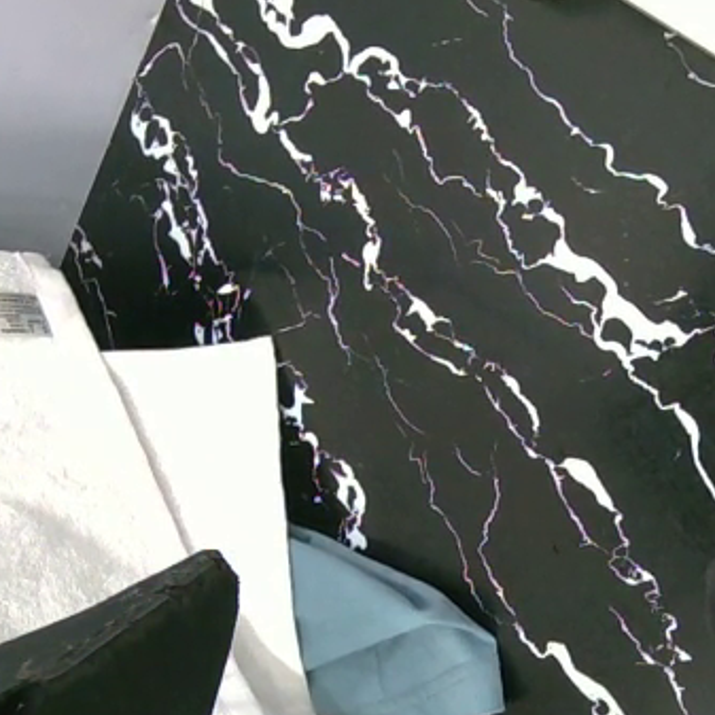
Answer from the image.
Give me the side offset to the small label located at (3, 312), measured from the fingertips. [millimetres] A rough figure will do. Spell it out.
Left two hundred twenty millimetres
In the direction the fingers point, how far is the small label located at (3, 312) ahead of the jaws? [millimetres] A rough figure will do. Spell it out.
Two hundred seventeen millimetres
